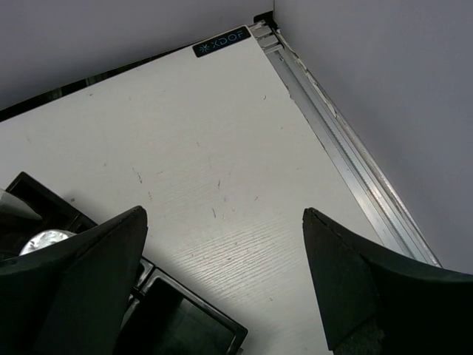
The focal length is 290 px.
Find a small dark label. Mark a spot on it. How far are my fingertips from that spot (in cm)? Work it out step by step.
Where the fingertips would meet: at (224, 214), depth: about 14.9 cm
Small dark label: at (225, 40), depth: about 54.4 cm
Forward = object depth - fingertip depth = 54.4 - 14.9 = 39.5 cm
Right of the fingertips: about -1.4 cm
Down from the fingertips: about -28.4 cm
Distance = sqrt(forward^2 + right^2 + down^2) = sqrt(39.5^2 + (-1.4)^2 + (-28.4)^2) = 48.7 cm
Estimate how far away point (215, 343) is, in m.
0.349
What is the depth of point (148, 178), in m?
0.451
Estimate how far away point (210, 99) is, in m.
0.495
